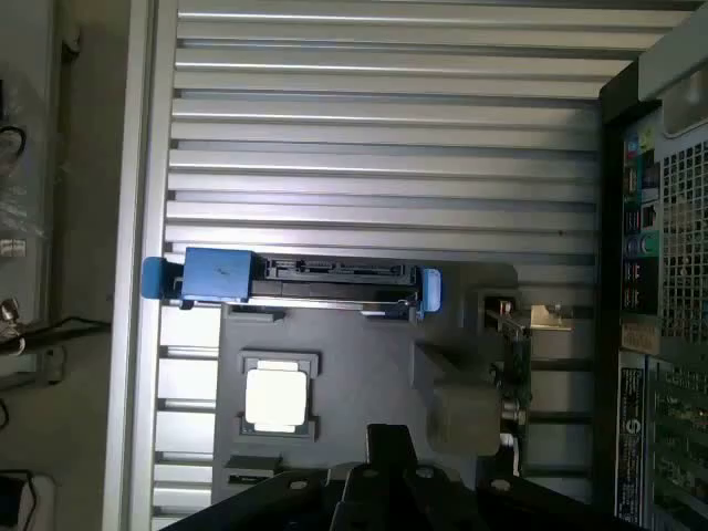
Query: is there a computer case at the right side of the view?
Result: Yes, partly in view
Query: If I'm looking through this camera, how far away is the small square chip seen at (274, 396) in centimeters?
Result: 30.2 cm
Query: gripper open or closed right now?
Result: Looks closed
Query: Going by depth from the camera, is pixel (75, 297) the nearer one relative to pixel (237, 123)?
Result: no
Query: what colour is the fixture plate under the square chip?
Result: Dark grey
Query: Need depth of pixel (204, 445) from the camera. Measure in centimeters.
Result: 32.4 cm
Query: Estimate depth: the spot seen at (517, 365). Measure in centimeters.
Result: 25.5 cm
